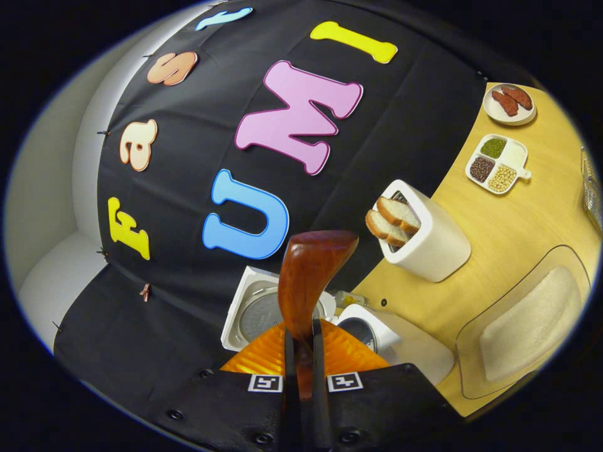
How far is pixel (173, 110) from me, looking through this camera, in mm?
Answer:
500
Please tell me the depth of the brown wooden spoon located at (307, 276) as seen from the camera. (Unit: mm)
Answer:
92
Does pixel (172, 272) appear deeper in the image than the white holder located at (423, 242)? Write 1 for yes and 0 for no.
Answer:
1
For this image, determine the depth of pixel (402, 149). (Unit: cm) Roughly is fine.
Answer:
52
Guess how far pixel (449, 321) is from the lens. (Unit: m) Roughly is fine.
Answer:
0.28
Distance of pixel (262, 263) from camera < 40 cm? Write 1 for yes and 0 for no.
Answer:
0
